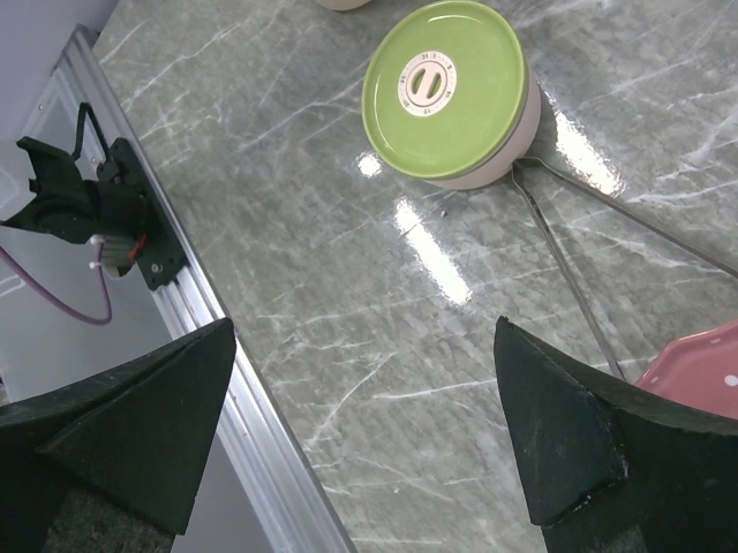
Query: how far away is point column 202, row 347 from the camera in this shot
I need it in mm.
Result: 123
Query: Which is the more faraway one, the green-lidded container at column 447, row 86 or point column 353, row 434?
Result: point column 353, row 434
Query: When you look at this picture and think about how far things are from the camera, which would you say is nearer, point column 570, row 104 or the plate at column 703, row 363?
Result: plate at column 703, row 363
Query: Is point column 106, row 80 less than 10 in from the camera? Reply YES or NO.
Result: NO
